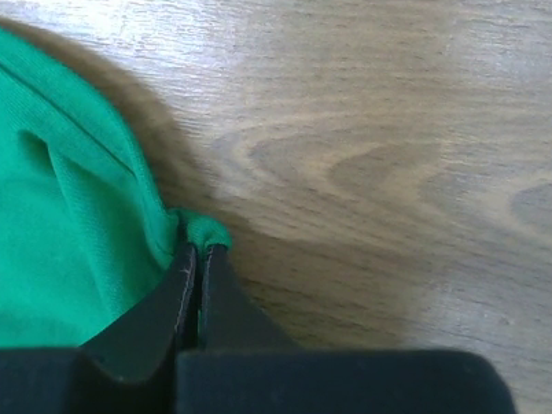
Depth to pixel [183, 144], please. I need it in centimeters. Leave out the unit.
15.1
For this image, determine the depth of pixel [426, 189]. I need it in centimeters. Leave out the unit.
14.1
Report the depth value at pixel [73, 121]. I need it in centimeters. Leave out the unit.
15.0
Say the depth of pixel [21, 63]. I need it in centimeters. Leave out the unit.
14.9
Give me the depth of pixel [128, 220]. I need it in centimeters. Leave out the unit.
15.5
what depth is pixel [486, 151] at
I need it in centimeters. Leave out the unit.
13.6
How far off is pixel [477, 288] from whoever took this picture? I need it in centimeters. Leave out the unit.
14.5
